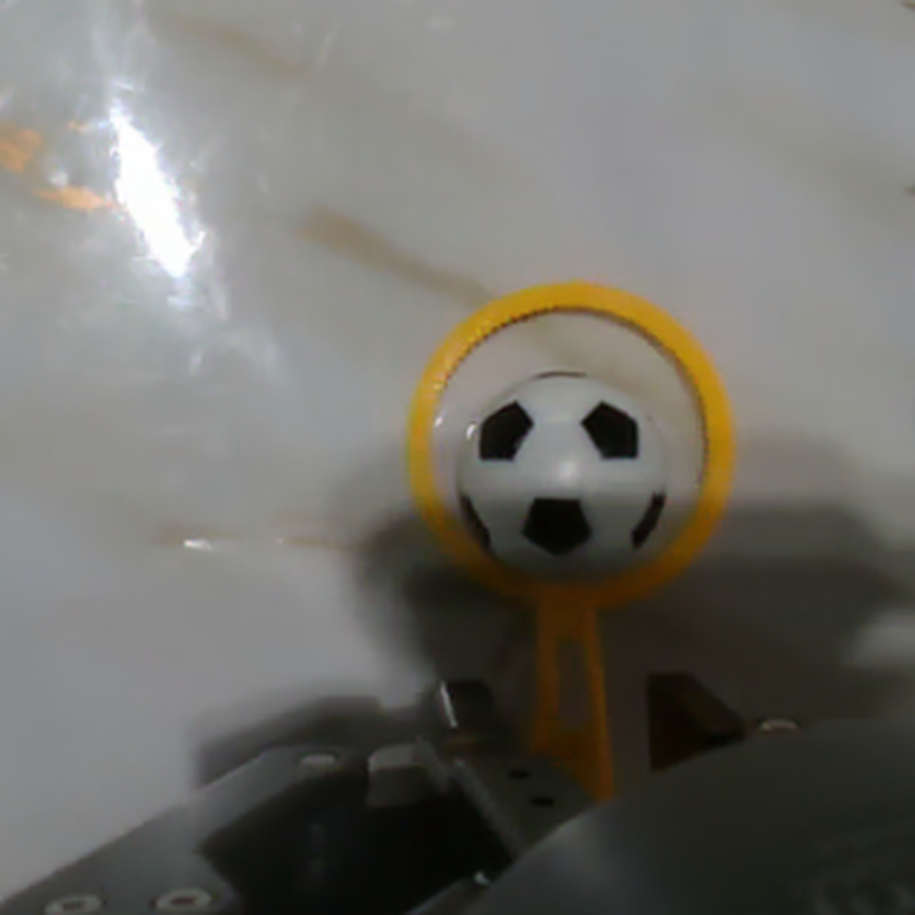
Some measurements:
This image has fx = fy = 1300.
Side to side, the width of the tiny black-and-white ball seen at (564,471) is about 3.4 cm.
The tiny black-and-white ball seen at (564,471) lies at roughly 20.9 cm from the camera.
